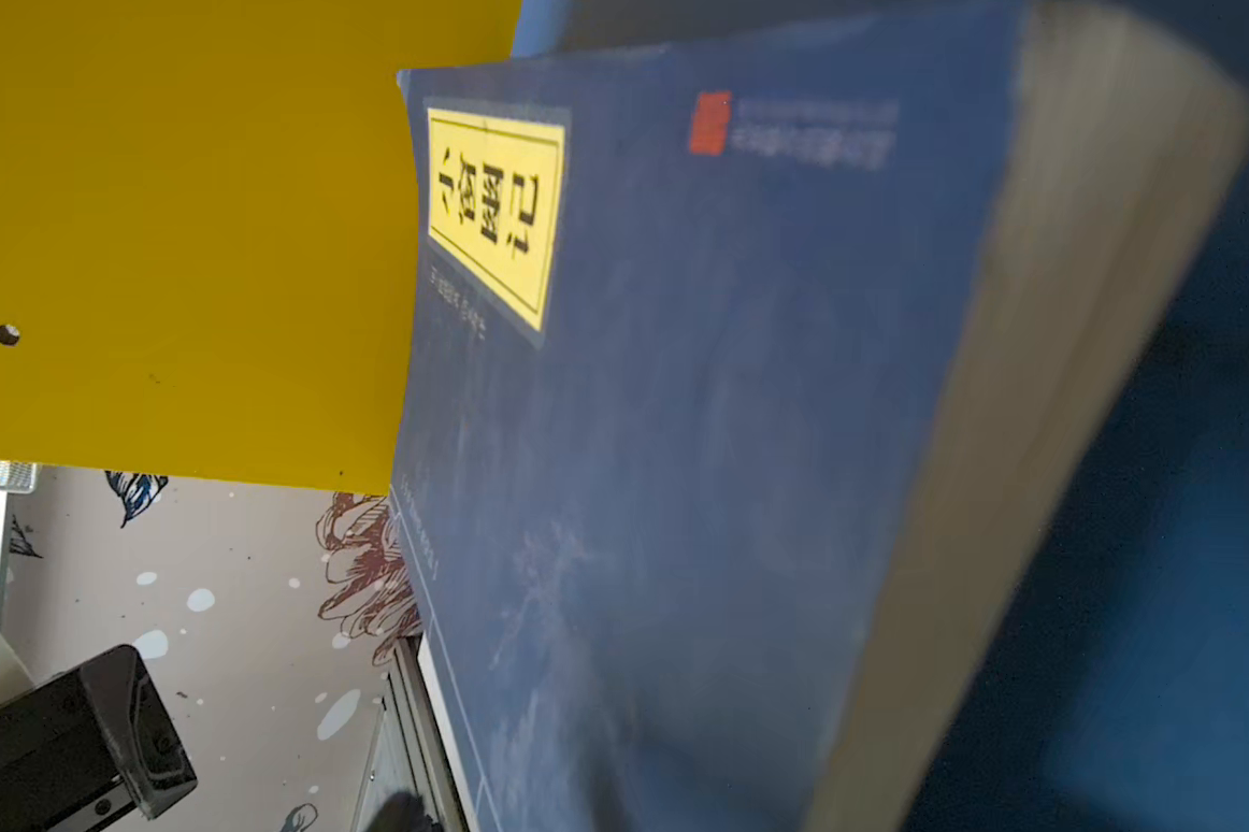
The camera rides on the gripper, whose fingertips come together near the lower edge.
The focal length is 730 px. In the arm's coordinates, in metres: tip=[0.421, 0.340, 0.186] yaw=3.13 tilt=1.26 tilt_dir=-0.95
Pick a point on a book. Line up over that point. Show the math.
Book: at (801, 264)
Spot straight below the gripper: (595, 826)
Error right in the image ≈ 0.059 m
Error up in the image ≈ 0.043 m
Image right, in the arm's axes = (cos(yaw), sin(yaw)) = (cos(3.13), sin(3.13)) = (-1.000, 0.012)
Image up, in the arm's axes = (-sin(yaw), cos(yaw)) = (-0.012, -1.000)
Move = error right × image right + error up × image up = 0.059 × (-1.000, 0.012) + 0.043 × (-0.012, -1.000) = (-0.060, -0.042) m
Goal = tip + move = (0.421, 0.340) + (-0.060, -0.042) = (0.361, 0.298) m
Distance to move = √((-0.060)² + (-0.042)²) = 0.073 m
Already lined up (within 0.02 m)? 0.073 ≥ 0.02, so no
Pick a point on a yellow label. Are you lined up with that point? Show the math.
Yellow label: at (493, 157)
Spot straight below the gripper: (595, 826)
Error right in the image ≈ -0.017 m
Error up in the image ≈ 0.113 m
Image right, in the arm's axes = (cos(yaw), sin(yaw)) = (cos(3.13), sin(3.13)) = (-1.000, 0.012)
Image up, in the arm's axes = (-sin(yaw), cos(yaw)) = (-0.012, -1.000)
Move = error right × image right + error up × image up = -0.017 × (-1.000, 0.012) + 0.113 × (-0.012, -1.000) = (0.016, -0.113) m
Goal = tip + move = (0.421, 0.340) + (0.016, -0.113) = (0.437, 0.227) m
Distance to move = √(0.016² + (-0.113)²) = 0.114 m
Lined up (within 0.02 m)? 0.114 ≥ 0.02, so no
